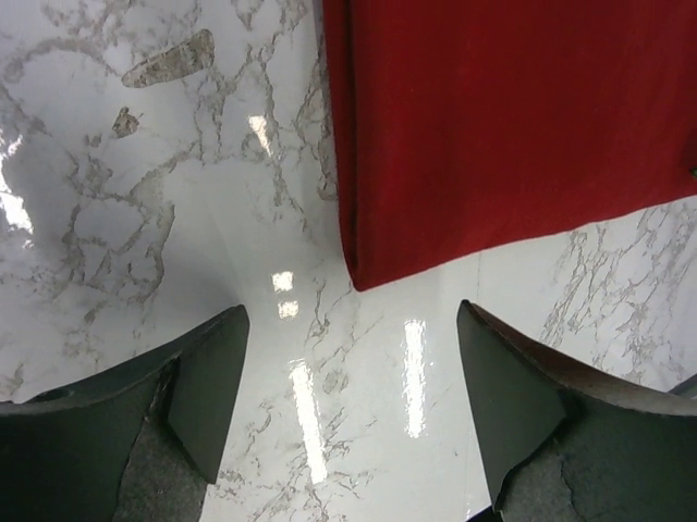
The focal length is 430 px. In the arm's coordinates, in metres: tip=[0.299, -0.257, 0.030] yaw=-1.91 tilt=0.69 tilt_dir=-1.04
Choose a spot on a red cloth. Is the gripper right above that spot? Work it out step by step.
Red cloth: at (497, 122)
Where the gripper would land: (326, 294)
Offset right in the picture ≈ 0.067 m
Offset up in the picture ≈ 0.062 m
Picture right, in the arm's axes = (cos(yaw), sin(yaw)) = (cos(-1.91), sin(-1.91)) = (-0.333, -0.943)
Picture up, in the arm's axes = (-sin(yaw), cos(yaw)) = (0.943, -0.333)
Move = offset right × picture right + offset up × picture up = 0.067 × (-0.333, -0.943) + 0.062 × (0.943, -0.333) = (0.036, -0.084) m
Target = tip + move = (0.299, -0.257) + (0.036, -0.084) = (0.335, -0.341) m
Distance to move = √(0.036² + (-0.084)²) = 0.091 m
Lined up (within 0.02 m)? 0.091 ≥ 0.02, so no
